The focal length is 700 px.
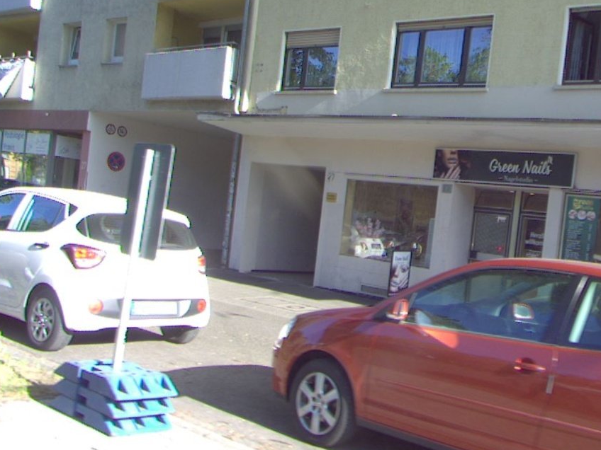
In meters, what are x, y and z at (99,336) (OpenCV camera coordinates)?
(-2.12, 1.18, 8.13)

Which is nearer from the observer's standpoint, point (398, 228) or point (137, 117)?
point (398, 228)

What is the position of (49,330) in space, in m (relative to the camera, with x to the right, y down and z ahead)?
(-2.26, 0.95, 7.02)

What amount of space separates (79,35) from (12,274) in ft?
58.8

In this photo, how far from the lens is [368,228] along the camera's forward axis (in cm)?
1648

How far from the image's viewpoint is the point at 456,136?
41.8 ft

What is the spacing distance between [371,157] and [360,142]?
491 millimetres

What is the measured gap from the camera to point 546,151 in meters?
12.1

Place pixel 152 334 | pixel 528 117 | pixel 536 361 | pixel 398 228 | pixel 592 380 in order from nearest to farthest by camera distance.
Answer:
pixel 592 380 → pixel 536 361 → pixel 152 334 → pixel 528 117 → pixel 398 228

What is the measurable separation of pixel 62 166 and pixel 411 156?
1564 cm

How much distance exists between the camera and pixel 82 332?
694 cm

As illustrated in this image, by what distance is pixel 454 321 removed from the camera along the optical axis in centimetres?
427

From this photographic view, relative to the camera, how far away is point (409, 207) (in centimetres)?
1758

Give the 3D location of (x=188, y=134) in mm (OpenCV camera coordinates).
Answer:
(-3598, -2870, 24597)

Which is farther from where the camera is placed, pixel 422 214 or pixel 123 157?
pixel 123 157

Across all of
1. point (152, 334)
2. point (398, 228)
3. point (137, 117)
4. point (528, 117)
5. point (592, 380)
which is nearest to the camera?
point (592, 380)

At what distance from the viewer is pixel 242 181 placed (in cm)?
1767

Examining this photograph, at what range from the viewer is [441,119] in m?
13.8

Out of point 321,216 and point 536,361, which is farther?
point 321,216

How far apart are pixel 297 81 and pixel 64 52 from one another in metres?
9.55

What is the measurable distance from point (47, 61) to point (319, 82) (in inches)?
434

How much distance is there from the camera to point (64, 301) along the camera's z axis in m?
6.92

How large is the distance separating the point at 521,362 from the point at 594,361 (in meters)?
0.42
